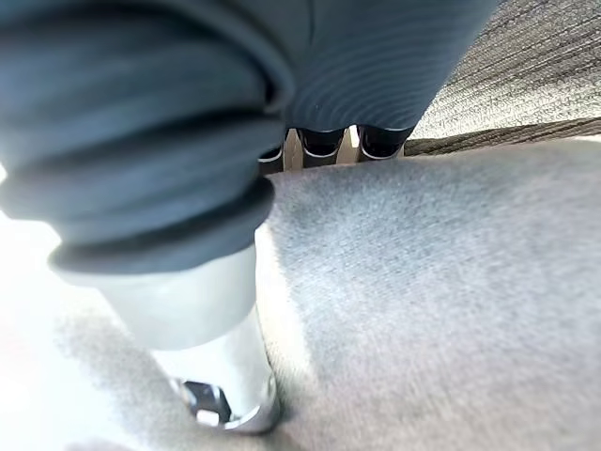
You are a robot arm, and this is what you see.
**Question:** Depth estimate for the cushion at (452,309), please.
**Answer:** Maybe 8.8 cm.

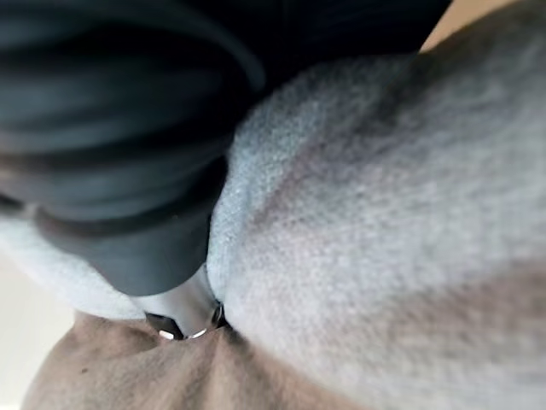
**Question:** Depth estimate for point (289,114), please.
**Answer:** Maybe 6.8 cm.

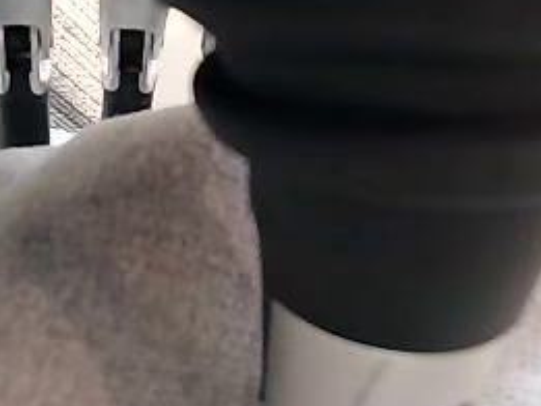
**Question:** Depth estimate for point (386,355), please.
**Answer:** Maybe 7.0 cm.

